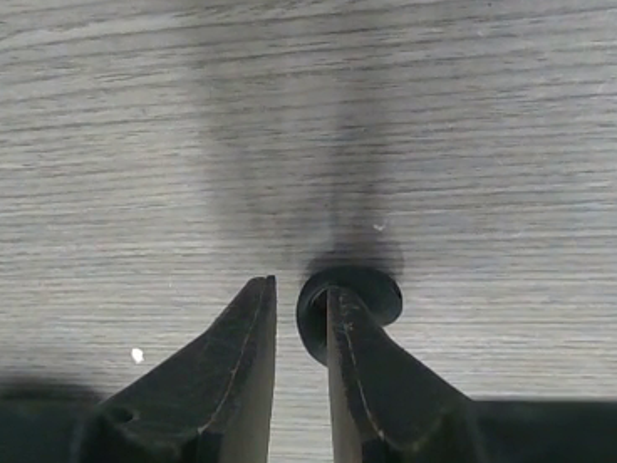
[request] Checking: how far is the surface at (314, 4) from my camera right now, in centimeters? Tell me briefly.
[reply] Somewhere near 12.1 centimetres.
[request] Is the distance from the camera to the surface at (471, 369) greater than the distance to the surface at (121, 64)?
[reply] yes
[request] the depth at the surface at (495, 111), in centimeters? Tell me briefly.
[reply] Around 12.8 centimetres.
[request] How far is it from the surface at (470, 379) over to the surface at (497, 7), in centimeters? Tell me briefly.
[reply] About 9.6 centimetres apart.
[request] Identify whichever of the surface at (368, 297) and the surface at (497, 7) lies farther from the camera. Tell me briefly.
[reply] The surface at (368, 297) is further.
[request] From where this photo was taken, how far away is the surface at (470, 379), in centimeters? Tell me briefly.
[reply] The surface at (470, 379) sits about 17.1 centimetres away.
